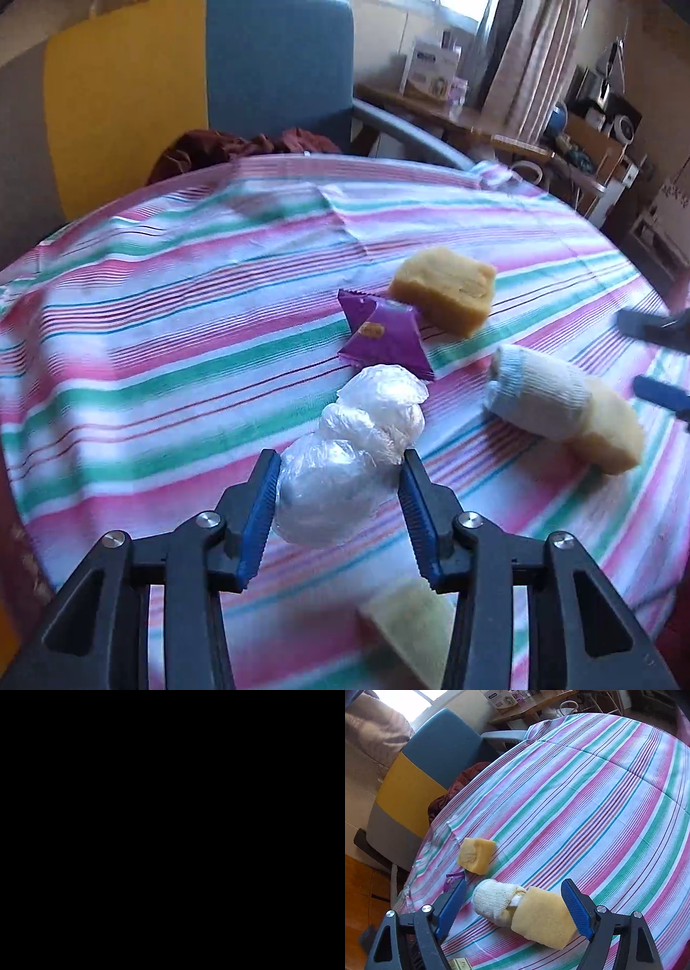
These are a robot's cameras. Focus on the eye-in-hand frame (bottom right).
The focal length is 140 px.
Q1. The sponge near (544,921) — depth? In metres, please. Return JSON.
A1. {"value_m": 0.11}

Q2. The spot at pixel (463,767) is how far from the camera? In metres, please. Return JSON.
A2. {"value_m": 0.73}

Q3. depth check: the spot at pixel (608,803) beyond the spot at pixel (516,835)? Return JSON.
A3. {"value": false}

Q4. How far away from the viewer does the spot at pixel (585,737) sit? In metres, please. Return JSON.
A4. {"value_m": 0.25}

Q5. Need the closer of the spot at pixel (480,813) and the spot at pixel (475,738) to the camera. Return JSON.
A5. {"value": "spot at pixel (480,813)"}

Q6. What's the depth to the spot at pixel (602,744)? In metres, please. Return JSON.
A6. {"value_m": 0.22}

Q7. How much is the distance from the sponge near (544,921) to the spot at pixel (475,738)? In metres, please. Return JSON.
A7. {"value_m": 0.89}

